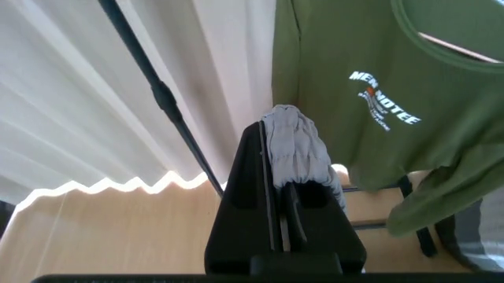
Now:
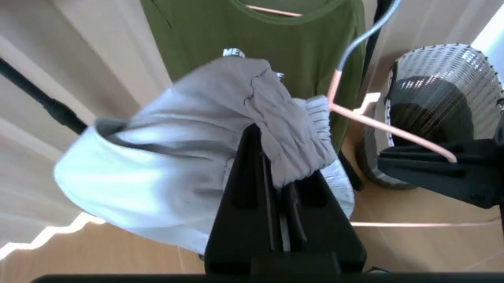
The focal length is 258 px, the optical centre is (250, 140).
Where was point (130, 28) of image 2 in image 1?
[253, 23]
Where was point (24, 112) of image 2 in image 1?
[124, 81]
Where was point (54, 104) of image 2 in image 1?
[162, 87]
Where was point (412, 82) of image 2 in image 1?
out of view
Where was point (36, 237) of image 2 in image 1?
[93, 188]
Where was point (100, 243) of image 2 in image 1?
[143, 213]
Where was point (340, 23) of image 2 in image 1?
out of view
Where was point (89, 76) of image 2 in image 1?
[192, 61]
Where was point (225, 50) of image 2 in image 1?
[355, 73]
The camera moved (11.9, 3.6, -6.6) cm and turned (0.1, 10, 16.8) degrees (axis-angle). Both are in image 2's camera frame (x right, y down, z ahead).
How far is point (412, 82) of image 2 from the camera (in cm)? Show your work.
In image 1: out of view, so can't triangulate
Depth ≈ 103.9 cm
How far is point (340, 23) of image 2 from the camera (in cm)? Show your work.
In image 1: out of view, so can't triangulate
Depth ≈ 39.6 cm
